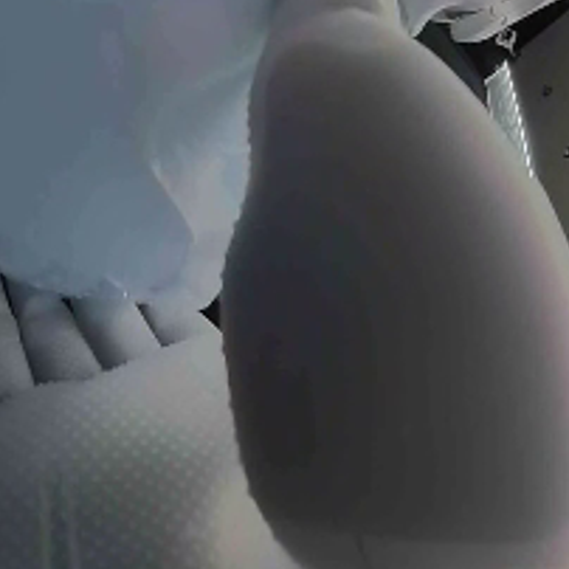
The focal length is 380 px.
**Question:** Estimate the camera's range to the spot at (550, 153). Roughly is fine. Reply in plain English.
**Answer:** Seen from the camera, the spot at (550, 153) lies at a depth of 6 feet.

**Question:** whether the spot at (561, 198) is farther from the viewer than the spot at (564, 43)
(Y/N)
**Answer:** N.

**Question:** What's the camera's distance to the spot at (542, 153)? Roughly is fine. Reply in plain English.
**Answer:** The spot at (542, 153) lies at roughly 6 feet from the camera.

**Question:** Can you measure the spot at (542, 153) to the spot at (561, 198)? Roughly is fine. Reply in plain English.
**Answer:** Straight-line distance, the spot at (542, 153) to the spot at (561, 198): 1 foot.

